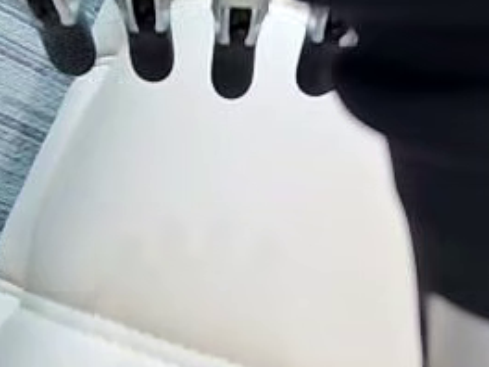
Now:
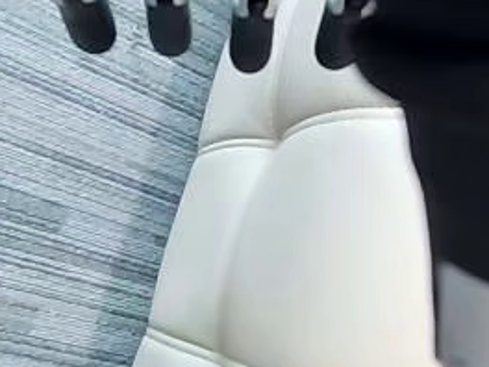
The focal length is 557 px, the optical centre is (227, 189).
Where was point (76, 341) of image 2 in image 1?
out of view
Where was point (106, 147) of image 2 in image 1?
out of view
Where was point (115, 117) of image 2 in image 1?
out of view
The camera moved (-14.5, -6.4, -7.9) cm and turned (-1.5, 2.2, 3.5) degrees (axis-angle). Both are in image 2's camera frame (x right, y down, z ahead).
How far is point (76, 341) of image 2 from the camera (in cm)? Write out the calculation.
In image 1: out of view, so can't triangulate
Estimated depth ≈ 61.0 cm
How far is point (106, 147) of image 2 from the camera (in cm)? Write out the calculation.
In image 1: out of view, so can't triangulate
Estimated depth ≈ 64.7 cm
